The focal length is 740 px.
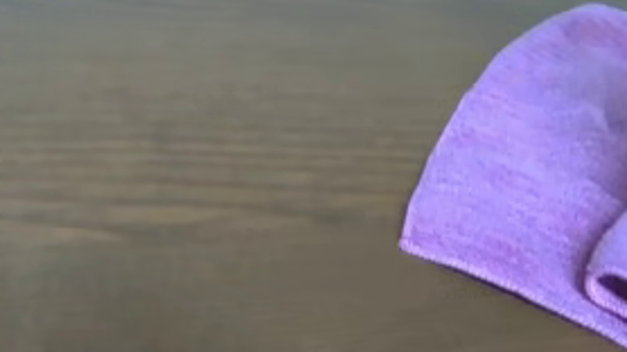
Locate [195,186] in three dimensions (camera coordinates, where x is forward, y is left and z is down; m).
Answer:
(0.349, 0.057, 0.005)

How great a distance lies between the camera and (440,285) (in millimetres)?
323

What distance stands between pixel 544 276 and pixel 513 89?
0.452ft

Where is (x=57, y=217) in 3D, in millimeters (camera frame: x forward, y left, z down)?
(320, 113, 19)

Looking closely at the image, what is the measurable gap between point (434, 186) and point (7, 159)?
0.675 feet

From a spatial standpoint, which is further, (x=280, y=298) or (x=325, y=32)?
(x=325, y=32)

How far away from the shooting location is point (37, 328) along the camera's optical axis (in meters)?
0.274

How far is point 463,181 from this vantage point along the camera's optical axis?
368 mm

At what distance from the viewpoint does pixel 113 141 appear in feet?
1.200

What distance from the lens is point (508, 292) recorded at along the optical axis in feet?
1.069

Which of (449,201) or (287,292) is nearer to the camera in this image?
(287,292)

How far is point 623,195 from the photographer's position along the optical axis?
0.374 metres

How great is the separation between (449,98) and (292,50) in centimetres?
10.1

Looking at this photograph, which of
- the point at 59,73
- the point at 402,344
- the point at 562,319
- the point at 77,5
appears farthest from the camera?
the point at 77,5

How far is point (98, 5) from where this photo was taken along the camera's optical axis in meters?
0.466

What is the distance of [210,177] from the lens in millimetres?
355

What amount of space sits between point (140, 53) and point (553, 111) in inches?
9.43

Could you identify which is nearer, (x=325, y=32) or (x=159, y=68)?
(x=159, y=68)

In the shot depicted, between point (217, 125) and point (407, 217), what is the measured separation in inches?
4.45

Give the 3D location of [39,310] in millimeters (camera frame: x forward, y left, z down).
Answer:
(280, 107, 52)

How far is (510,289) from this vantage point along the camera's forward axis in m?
0.318

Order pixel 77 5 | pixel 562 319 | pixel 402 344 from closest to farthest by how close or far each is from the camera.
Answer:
1. pixel 402 344
2. pixel 562 319
3. pixel 77 5

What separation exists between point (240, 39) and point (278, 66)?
3.7 cm
